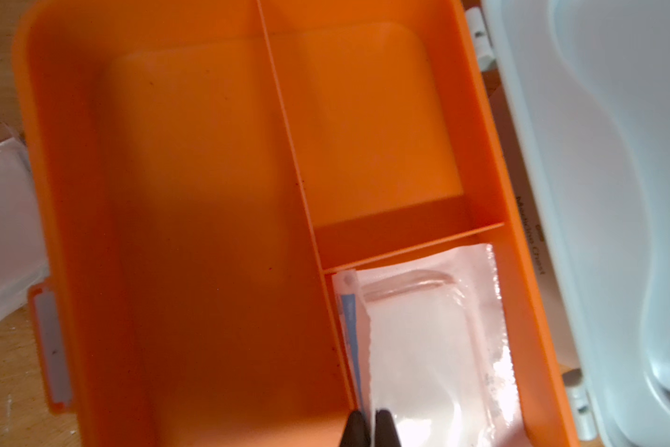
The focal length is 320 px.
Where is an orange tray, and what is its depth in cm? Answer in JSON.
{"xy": [262, 131], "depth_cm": 13.1}
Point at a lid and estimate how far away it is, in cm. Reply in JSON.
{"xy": [660, 75], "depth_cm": 11.8}
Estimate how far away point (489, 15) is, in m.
0.129
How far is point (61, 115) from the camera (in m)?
0.107
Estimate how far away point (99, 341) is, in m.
0.102
